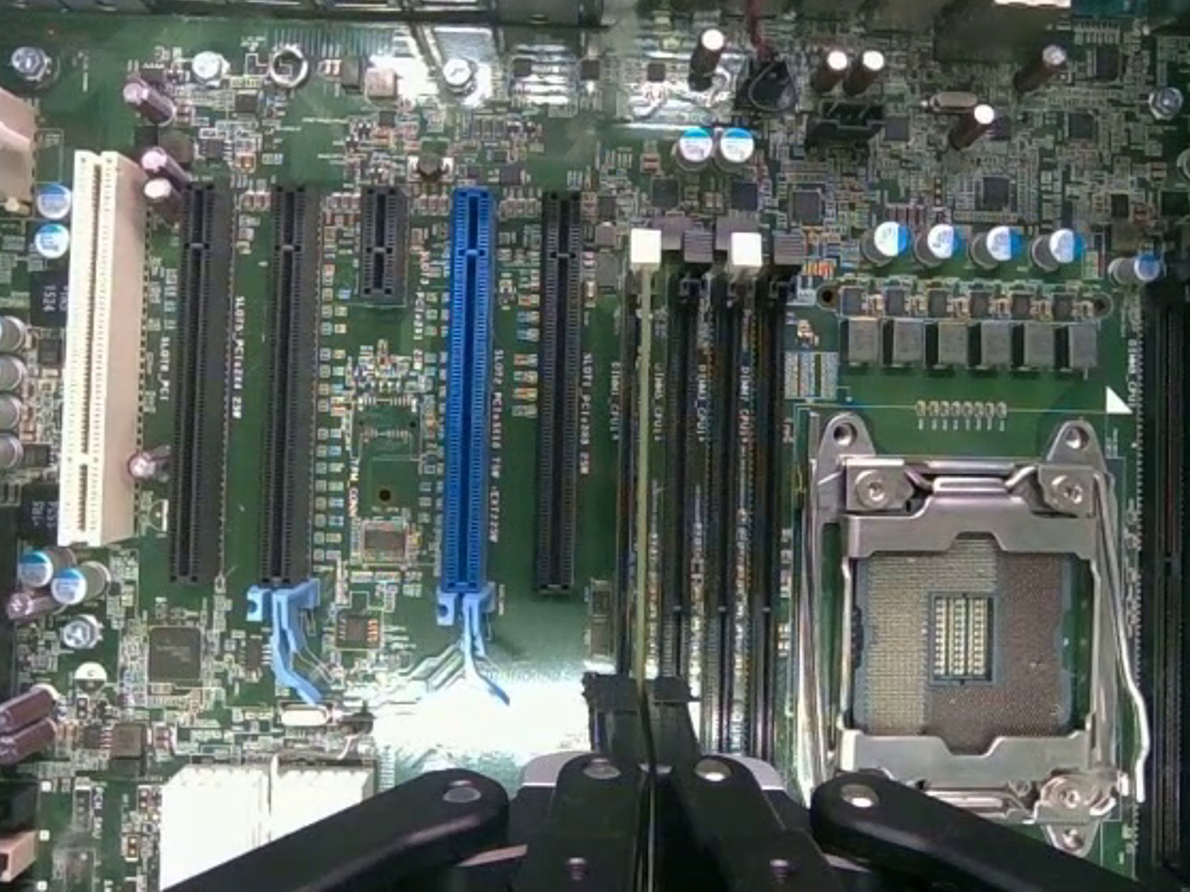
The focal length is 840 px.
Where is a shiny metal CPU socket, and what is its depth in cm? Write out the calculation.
Pixel: (973, 615)
Opposite edges: (840, 638), (1122, 607)
Size in pixels = √((1122 − 840)² + (638 − 607)²) = 284 px
Actual size ≈ 6.8 cm
Distance from the camera = focal length × actual size / size in pixels = 840 × 6.8 / 284 = 20.1 cm
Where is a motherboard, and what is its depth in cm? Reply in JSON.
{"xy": [404, 423], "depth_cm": 19.7}
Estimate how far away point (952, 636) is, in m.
0.197
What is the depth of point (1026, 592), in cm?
19.7
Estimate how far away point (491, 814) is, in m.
0.089
